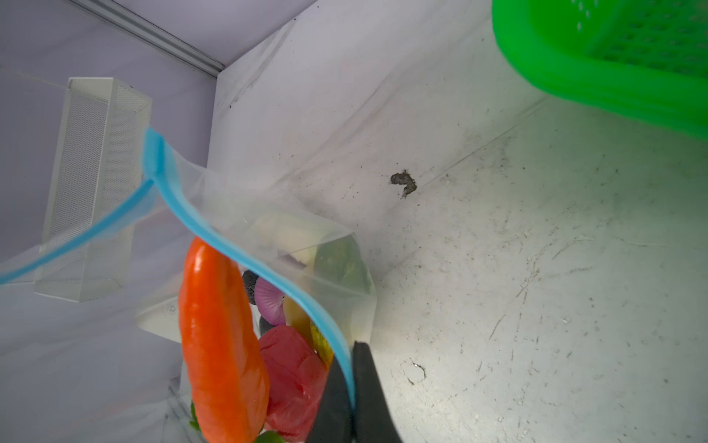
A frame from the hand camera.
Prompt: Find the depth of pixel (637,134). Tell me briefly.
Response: By my estimate, pixel (637,134) is 6.2 in from the camera.

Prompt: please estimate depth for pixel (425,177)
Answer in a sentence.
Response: The estimated depth of pixel (425,177) from the camera is 9.5 in.

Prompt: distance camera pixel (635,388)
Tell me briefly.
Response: The distance from the camera to pixel (635,388) is 5.8 in.

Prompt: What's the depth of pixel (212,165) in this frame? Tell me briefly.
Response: Looking through the camera, pixel (212,165) is about 22.6 in away.

